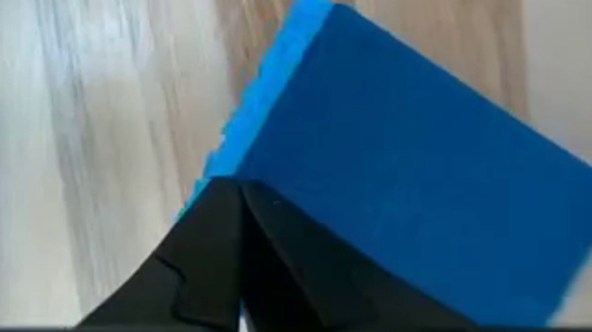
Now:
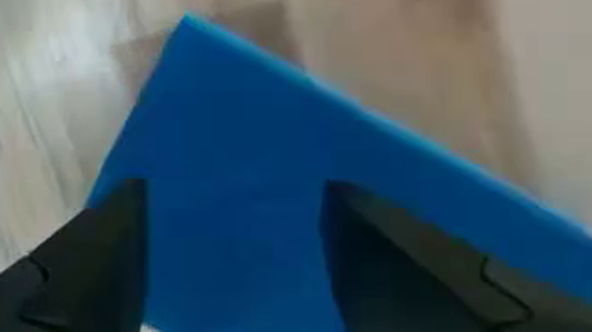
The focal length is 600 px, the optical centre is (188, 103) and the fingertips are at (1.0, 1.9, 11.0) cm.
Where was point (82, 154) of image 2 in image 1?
[156, 22]
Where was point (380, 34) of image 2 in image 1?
out of view
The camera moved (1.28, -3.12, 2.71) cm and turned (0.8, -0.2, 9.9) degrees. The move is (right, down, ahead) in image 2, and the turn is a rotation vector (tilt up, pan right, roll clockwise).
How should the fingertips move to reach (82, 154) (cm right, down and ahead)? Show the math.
Same point in image 1: (156, 22)
Lens distortion: small
With the camera's turn undone = (156, 22) rotated by (-0.8, 0.2, -9.9) degrees = (145, 37)
Shift in y = 37 − 154 = -117 px
Pixels from centre = 37 − 103 = -66 px
Depth = (focal length × move down − pixels from centre × move ahead) / shift = (600 × (-3.12) − (-66) × 2.71) / (-117) = (-1872 − (-178.86)) / (-117) = -1693.14 / (-117) = 14.5 cm
Right of the camera = (x − centre x) × depth / focal length = (82 − 188) × 14.5 / 600 = -2.6 cm
Down from the camera = (y − centre y) × depth / focal length = (154 − 103) × 14.5 / 600 = 1.2 cm
Offset = (right, down, depth) − fingertips = (-2.6, 1.2, 14.5) − (1.0, 1.9, 11.0) = (-3.6, -0.7, 3.5) cm
Between the fingers? no
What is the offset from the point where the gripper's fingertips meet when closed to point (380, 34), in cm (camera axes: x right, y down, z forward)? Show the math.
Same point in image 1: out of view, so can't triangulate
Depth by eye ≈ 13.5 cm
Right of the camera = (x − centre x) × depth / focal length = (380 − 188) × 13.5 / 600 = 4.3 cm
Down from the camera = (y − centre y) × depth / focal length = (34 − 103) × 13.5 / 600 = -1.6 cm
Offset = (right, down, depth) − fingertips = (4.3, -1.6, 13.5) − (1.0, 1.9, 11.0) = (3.3, -3.5, 2.5) cm
Between the fingers? no
